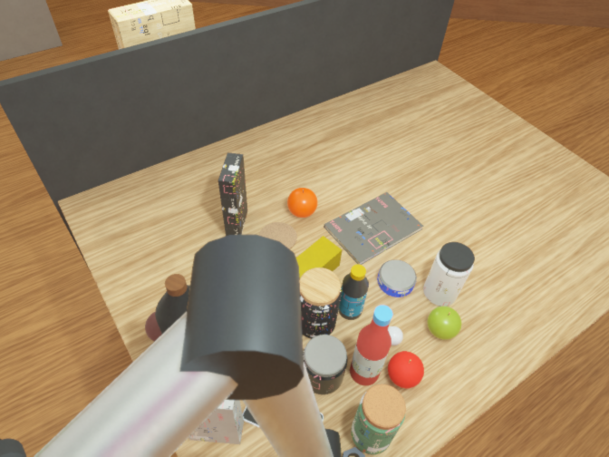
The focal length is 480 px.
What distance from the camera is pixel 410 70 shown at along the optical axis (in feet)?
5.47

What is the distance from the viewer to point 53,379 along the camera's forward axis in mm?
1580

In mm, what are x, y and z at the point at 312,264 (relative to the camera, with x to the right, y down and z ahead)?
(17, 78, 1039)

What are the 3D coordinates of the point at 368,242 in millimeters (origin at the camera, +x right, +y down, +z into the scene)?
(155, 34, 1147)

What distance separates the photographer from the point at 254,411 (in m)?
0.42

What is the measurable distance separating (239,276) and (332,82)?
1.27 meters

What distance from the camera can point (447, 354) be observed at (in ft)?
3.22

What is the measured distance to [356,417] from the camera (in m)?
0.81

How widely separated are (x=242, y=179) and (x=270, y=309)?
0.81 m

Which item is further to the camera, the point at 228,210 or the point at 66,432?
the point at 228,210

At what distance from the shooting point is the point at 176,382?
0.996 feet

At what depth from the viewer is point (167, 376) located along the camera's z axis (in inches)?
11.97

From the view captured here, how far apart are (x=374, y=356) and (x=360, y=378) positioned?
105 mm

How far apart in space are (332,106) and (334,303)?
2.662ft

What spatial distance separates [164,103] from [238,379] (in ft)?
3.35

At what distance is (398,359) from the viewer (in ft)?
2.98

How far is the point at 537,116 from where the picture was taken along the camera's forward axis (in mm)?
2622

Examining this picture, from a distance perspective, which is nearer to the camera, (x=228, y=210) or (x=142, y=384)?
(x=142, y=384)

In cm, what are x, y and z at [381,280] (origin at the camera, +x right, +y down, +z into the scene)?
(17.1, 11.6, 105.7)

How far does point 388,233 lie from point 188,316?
2.933 feet
